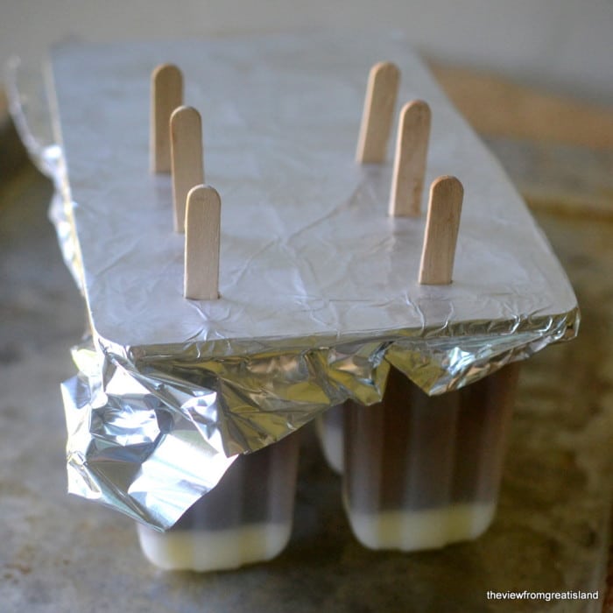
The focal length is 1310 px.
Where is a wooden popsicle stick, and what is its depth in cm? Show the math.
Location: (185, 158)
Edge pixels: (181, 231), (187, 107)
Apparent size = √((187 − 181)² + (231 − 107)²) = 124 px
Real size ≈ 3.9 cm
Depth = focal length × real size / apparent size = 1310 × 3.9 / 124 = 41.2 cm
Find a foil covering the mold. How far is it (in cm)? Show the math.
Location: (271, 261)
Edge pixels: (88, 309), (521, 200)
Apparent size = √((521 − 88)² + (309 − 200)²) = 447 px
Real size ≈ 13.6 cm
Depth = focal length × real size / apparent size = 1310 × 13.6 / 447 = 39.9 cm
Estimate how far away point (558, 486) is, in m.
0.48
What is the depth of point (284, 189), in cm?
44.7
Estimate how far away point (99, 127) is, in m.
0.48
